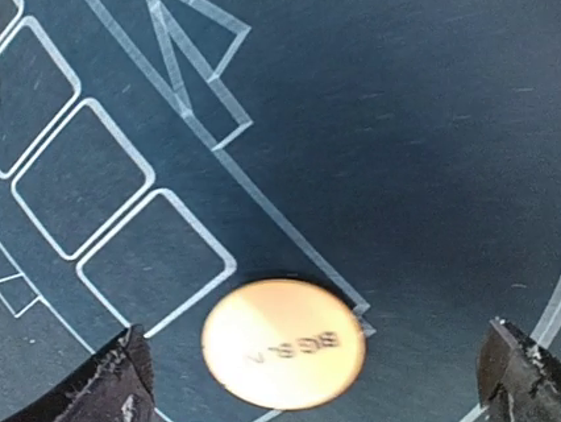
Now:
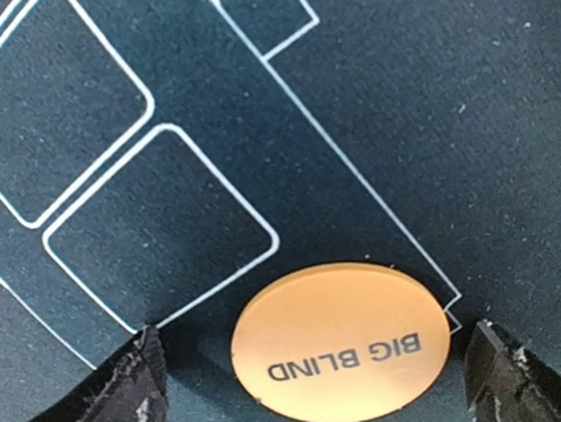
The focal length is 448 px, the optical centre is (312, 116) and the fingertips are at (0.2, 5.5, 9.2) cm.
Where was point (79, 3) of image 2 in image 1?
[104, 114]
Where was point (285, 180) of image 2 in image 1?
[233, 223]
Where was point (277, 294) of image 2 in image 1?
[232, 302]
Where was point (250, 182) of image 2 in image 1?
[212, 225]
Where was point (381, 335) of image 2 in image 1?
[309, 332]
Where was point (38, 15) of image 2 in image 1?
[78, 120]
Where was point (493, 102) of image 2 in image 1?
[367, 167]
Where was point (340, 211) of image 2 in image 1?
[271, 243]
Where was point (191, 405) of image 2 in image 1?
[179, 396]
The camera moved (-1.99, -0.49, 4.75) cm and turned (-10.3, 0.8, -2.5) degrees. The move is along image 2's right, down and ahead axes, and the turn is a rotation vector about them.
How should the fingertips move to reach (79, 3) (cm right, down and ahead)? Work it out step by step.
Match in image 1: (104, 114)
Lens distortion: too large to triangulate
Depth ≈ 7.3 cm
Right of the camera ≈ -4.3 cm
Down from the camera ≈ -2.1 cm
Offset = (right, down, depth) − fingertips = (-4.3, -2.1, 7.3) − (0.2, 5.5, 9.2) = (-4.5, -7.6, -1.9) cm
Between the fingers? no
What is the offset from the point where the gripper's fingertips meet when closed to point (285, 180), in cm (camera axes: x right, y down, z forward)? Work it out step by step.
Match in image 1: (233, 223)
Lens distortion: small
With the camera's turn undone = (233, 223) rotated by (10.3, -0.8, 2.5) degrees = (226, 137)
Parallax in x = 226 − 285 = -59 px
Pixels from centre = 226 − 312 = -86 px
Depth = (focal length × move right − pixels from centre × move ahead) ÷ parallax = (448 × (-1.99) − (-86) × 4.75) ÷ (-59) = (-891.52 − (-408.5)) ÷ (-59) = -483.02 ÷ (-59) = 8.2 cm
Right of the camera = (x − centre x) × depth ÷ focal length = (285 − 312) × 8.2 ÷ 448 = -0.5 cm
Down from the camera = (y − centre y) × depth ÷ focal length = (180 − 116) × 8.2 ÷ 448 = 1.2 cm
Offset = (right, down, depth) − fingertips = (-0.5, 1.2, 8.2) − (0.2, 5.5, 9.2) = (-0.7, -4.3, -1.0) cm
Between the fingers? no
